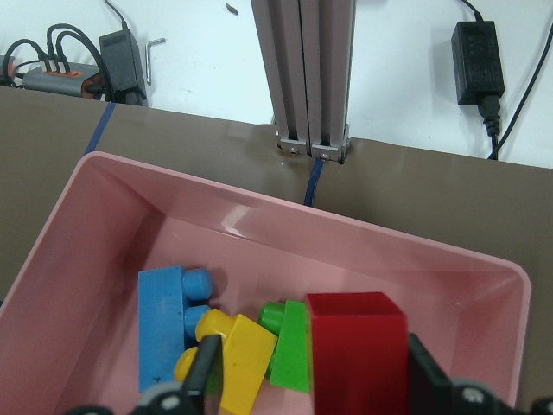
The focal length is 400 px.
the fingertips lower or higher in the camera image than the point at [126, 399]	Higher.
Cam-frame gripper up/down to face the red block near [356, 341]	Up.
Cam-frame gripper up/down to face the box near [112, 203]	Up.
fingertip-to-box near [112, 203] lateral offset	6.2 inches to the left.
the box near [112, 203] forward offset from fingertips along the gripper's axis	7.7 inches.
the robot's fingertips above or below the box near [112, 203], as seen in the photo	Below.
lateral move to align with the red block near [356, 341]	0.6 inches to the right.
